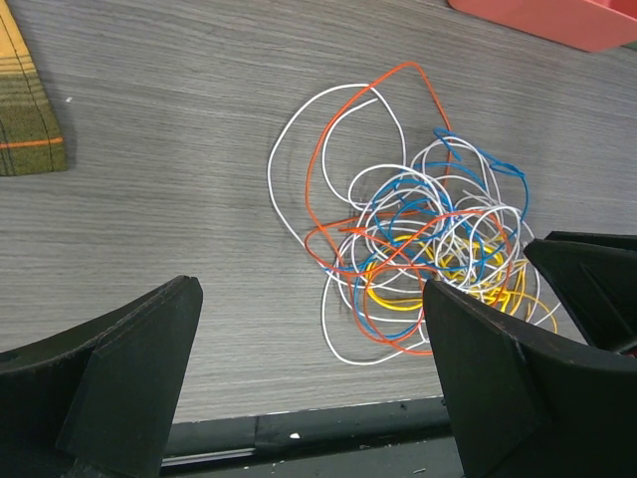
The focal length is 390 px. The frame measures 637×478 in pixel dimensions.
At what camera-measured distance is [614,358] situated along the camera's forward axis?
0.238 feet

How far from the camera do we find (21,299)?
237 mm

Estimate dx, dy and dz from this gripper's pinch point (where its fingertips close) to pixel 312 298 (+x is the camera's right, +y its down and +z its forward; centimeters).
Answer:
(-0.2, 2.6, 15.3)

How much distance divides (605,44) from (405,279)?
270 millimetres

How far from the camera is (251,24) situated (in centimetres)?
25.9

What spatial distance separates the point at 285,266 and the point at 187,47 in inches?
6.31

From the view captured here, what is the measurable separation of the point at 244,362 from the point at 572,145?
14.17 inches

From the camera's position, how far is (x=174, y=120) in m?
0.252

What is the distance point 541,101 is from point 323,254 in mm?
246

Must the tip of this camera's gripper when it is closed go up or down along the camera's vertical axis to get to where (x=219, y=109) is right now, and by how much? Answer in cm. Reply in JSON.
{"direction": "up", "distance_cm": 10.6}

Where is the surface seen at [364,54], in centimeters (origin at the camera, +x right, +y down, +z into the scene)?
(3.4, -13.9, 28.9)

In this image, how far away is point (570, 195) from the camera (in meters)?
0.380

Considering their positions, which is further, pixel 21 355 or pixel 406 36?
pixel 406 36

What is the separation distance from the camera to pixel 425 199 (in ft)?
0.878

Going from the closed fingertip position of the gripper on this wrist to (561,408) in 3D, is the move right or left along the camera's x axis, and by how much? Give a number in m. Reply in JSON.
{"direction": "right", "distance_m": 0.045}

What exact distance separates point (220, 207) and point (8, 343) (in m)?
0.154

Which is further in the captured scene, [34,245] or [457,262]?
[457,262]

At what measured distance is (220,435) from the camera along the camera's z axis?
0.311 metres

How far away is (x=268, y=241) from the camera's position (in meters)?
0.284

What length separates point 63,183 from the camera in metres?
0.236

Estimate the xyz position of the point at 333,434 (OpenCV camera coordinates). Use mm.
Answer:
(13, 172, 346)

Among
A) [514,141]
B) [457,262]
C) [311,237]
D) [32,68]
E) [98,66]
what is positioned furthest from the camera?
[514,141]

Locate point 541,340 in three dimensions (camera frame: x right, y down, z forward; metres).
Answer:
(0.049, 0.022, 0.086)

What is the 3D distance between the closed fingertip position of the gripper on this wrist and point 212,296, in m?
0.148

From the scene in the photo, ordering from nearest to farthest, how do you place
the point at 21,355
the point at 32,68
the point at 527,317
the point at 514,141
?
the point at 21,355 → the point at 32,68 → the point at 514,141 → the point at 527,317

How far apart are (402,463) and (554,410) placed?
1.110 ft

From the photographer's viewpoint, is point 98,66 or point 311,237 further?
point 311,237
